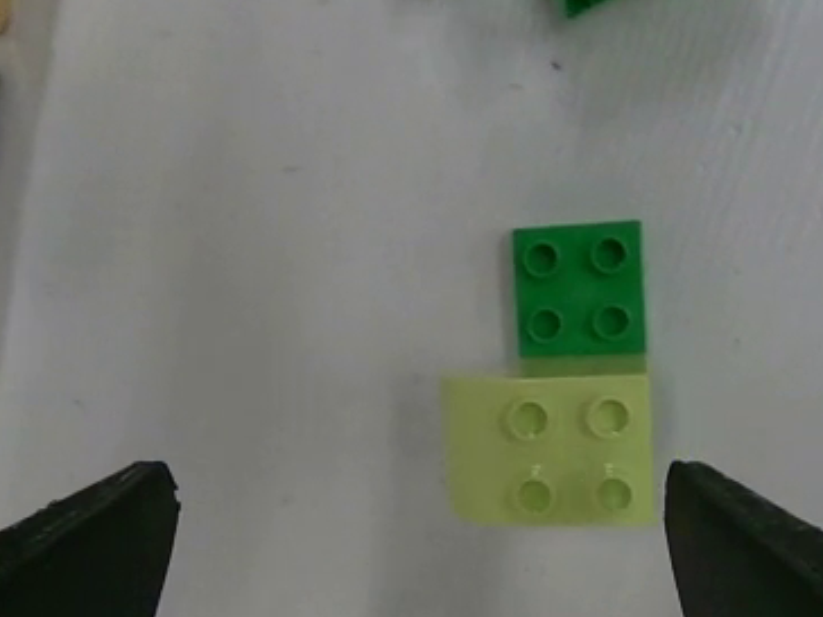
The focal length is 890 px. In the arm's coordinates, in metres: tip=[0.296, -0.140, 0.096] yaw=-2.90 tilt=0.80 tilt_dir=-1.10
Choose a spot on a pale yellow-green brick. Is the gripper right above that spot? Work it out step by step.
Pale yellow-green brick: at (543, 450)
Where the gripper would land: (460, 440)
Gap right in the image ≈ 0.017 m
Gap up in the image ≈ 0.000 m
Image right, in the arm's axes = (cos(yaw), sin(yaw)) = (cos(-2.90), sin(-2.90)) = (-0.971, -0.239)
Image up, in the arm's axes = (-sin(yaw), cos(yaw)) = (0.239, -0.971)
Move = gap right × image right + gap up × image up = 0.017 × (-0.971, -0.239) + 0.000 × (0.239, -0.971) = (-0.017, -0.004) m
New position = tip + move = (0.296, -0.140) + (-0.017, -0.004) = (0.279, -0.144) m
Distance to move = √((-0.017)² + (-0.004)²) = 0.017 m
Lined up (within 0.02 m)? 0.017 < 0.02, so yes
